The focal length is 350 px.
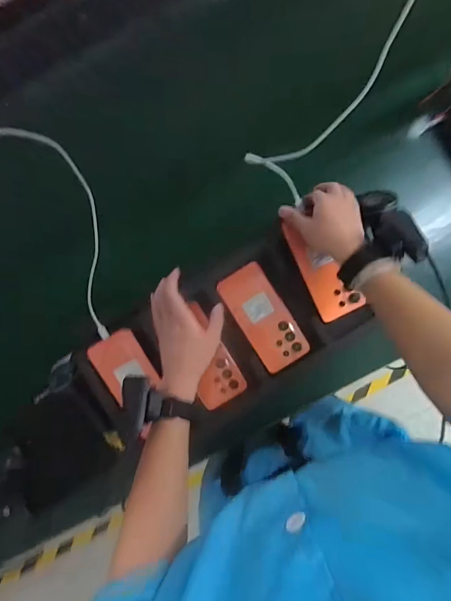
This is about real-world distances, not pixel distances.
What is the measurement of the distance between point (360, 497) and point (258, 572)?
105mm

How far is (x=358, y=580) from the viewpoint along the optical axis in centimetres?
20.3

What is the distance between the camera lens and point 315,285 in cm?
54.6

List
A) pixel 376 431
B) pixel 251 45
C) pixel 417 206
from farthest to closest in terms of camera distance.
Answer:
1. pixel 417 206
2. pixel 251 45
3. pixel 376 431

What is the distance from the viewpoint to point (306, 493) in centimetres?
30.9

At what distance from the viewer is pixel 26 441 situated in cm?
59.7

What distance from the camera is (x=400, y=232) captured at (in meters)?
0.405

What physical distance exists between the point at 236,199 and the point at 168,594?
531 millimetres

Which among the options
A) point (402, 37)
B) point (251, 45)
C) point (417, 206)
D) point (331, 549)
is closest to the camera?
point (331, 549)

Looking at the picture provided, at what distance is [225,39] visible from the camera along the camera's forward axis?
0.528m

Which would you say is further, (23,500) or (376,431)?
(23,500)

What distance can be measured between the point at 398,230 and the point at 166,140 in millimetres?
362

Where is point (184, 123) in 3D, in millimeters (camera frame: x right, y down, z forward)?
(-60, -260, 562)

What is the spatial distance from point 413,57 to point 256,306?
47.3 cm

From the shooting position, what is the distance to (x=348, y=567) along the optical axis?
0.213 meters

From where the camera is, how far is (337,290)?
547mm

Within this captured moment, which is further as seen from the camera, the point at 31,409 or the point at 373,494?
the point at 31,409

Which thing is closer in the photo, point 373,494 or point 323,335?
point 373,494

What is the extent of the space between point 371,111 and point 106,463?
0.839 meters

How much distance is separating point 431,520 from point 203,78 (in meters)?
0.598

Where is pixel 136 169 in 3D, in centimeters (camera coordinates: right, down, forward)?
(-13.0, -18.9, 54.6)

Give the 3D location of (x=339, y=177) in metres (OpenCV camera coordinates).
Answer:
(0.233, -0.241, 0.732)

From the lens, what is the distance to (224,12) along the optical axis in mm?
511
